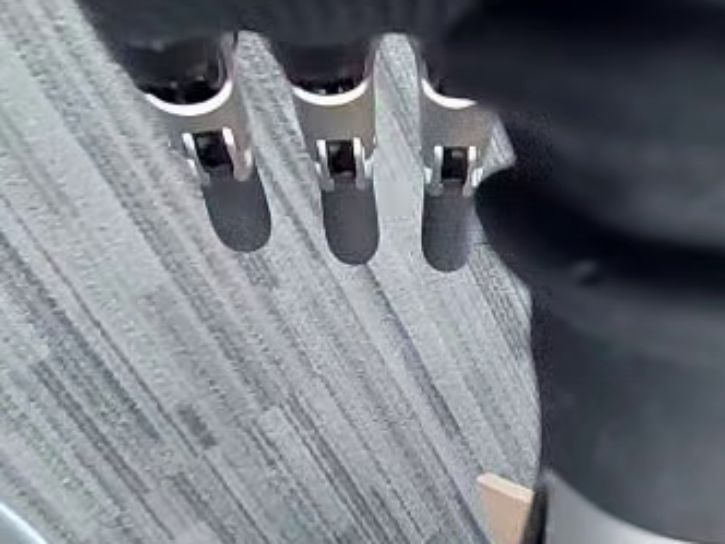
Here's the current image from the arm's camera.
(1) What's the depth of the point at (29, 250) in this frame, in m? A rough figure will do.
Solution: It's roughly 0.54 m from the lens.
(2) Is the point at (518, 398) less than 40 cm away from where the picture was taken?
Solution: Nope
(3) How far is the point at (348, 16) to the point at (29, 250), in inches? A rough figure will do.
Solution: About 21 in, straight-line.
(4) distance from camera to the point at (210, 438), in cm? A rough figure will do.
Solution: Maybe 60 cm.
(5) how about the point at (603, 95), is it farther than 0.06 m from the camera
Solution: Nope
